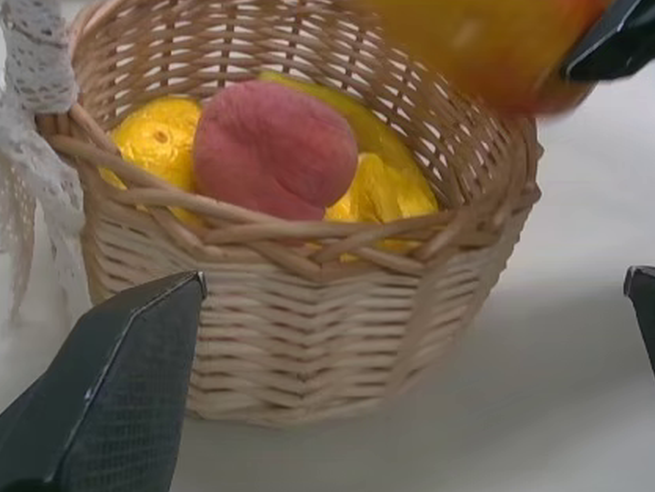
**Question:** Would you say the surface at (165, 384) sits under 0.2 m away from the camera?
(A) Yes (B) No
**Answer:** A

**Question:** Please compute the straight-line distance between the surface at (467, 318) and the surface at (314, 371).
(A) 0.07 m (B) 0.12 m
**Answer:** A

**Question:** What's the range from the camera to the surface at (186, 359)?
(A) 0.09 m (B) 0.16 m
**Answer:** A

**Question:** Estimate depth: the surface at (330, 283).
(A) 0.30 m (B) 0.18 m
**Answer:** B

**Question:** Please report the distance between the lens and the surface at (239, 288).
(A) 0.18 m (B) 0.33 m (C) 0.63 m
**Answer:** A

